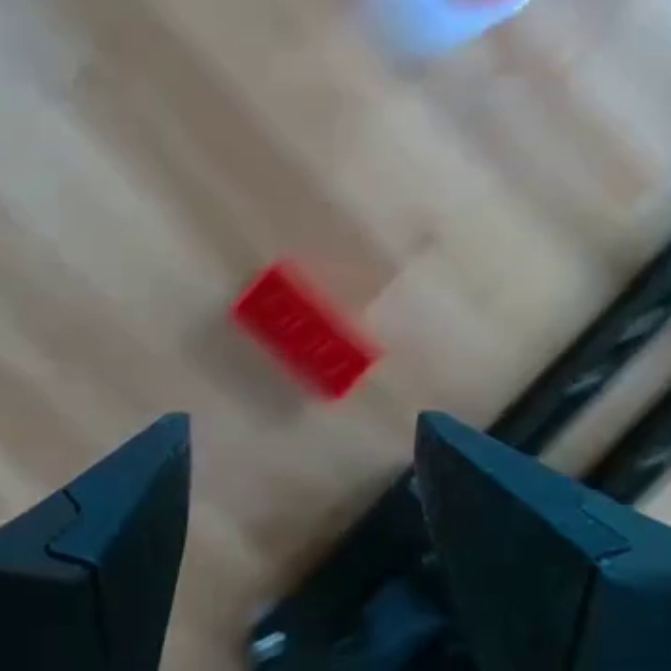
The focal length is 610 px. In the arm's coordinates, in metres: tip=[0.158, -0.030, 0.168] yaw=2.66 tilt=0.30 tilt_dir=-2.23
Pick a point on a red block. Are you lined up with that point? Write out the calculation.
Red block: at (301, 331)
Spot straight below the gripper: (253, 349)
Error right in the image ≈ 0.020 m
Error up in the image ≈ 0.008 m
Image right, in the arm's axes = (cos(yaw), sin(yaw)) = (cos(2.66), sin(2.66)) = (-0.886, 0.463)
Image up, in the arm's axes = (-sin(yaw), cos(yaw)) = (-0.463, -0.886)
Move = error right · image right + error up · image up = 0.020 · (-0.886, 0.463) + 0.008 · (-0.463, -0.886) = (-0.021, 0.002) m
Target = tip + move = (0.158, -0.030) + (-0.021, 0.002) = (0.137, -0.028) m
Length of the move = √((-0.021)² + 0.002²) = 0.021 m
Lined up (within 0.02 m)? 0.021 ≥ 0.02, so no
